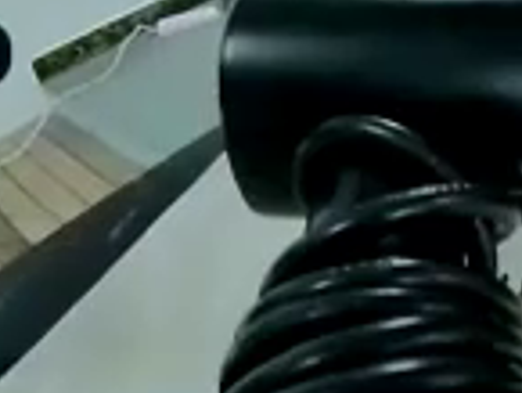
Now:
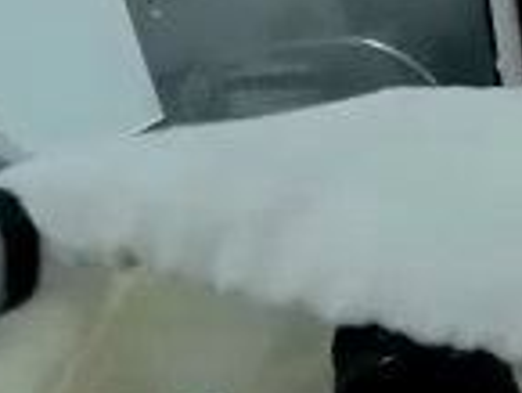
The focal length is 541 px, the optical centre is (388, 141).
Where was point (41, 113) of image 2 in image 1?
out of view
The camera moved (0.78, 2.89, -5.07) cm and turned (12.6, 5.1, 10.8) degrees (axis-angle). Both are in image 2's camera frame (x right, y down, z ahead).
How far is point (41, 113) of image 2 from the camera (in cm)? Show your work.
Same point in image 1: out of view, so can't triangulate
Estimated depth ≈ 173.9 cm
